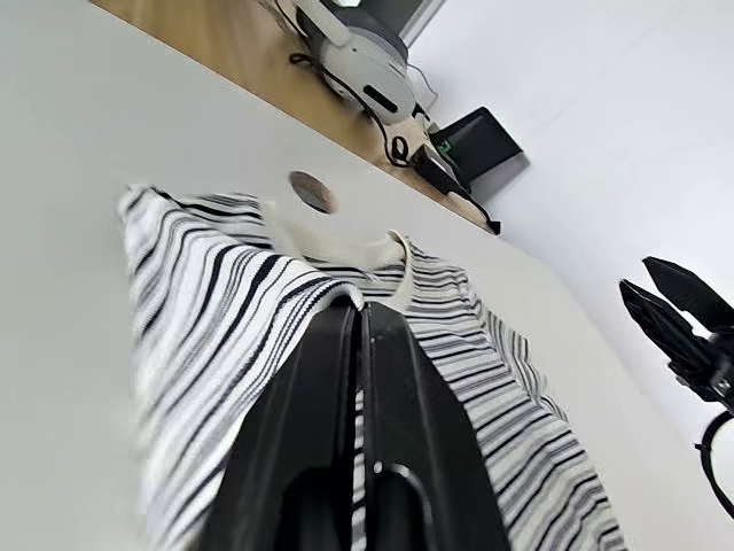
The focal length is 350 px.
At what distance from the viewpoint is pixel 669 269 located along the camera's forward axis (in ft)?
0.912

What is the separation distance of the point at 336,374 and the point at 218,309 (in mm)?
97

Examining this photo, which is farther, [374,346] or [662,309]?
[662,309]

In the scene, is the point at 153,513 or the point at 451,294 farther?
the point at 451,294

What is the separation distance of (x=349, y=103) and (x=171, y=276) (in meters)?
0.473

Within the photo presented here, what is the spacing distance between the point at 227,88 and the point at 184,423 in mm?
298

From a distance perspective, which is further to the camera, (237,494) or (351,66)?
(351,66)

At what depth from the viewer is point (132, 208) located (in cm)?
16.6

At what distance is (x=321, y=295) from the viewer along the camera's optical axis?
0.123 m

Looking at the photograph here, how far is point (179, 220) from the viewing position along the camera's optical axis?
6.50 inches

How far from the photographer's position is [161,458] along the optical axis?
0.382 feet

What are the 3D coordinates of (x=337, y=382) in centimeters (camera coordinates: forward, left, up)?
(6.2, 0.6, -1.6)

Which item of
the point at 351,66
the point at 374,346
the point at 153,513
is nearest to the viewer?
the point at 374,346

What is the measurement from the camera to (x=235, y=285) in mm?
147

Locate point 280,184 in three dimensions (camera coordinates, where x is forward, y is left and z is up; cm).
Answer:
(27.2, 6.9, 8.7)

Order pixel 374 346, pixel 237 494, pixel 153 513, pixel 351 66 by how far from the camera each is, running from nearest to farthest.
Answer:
pixel 237 494 < pixel 374 346 < pixel 153 513 < pixel 351 66

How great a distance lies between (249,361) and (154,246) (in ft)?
0.234

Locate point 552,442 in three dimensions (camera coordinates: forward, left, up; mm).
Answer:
(285, -150, -121)

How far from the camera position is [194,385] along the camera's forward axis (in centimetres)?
12.7

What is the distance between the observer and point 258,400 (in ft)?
0.202

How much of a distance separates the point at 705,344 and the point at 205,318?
32.6 cm

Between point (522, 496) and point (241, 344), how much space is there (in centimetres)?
21.0

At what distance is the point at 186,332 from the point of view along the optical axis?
0.136 m
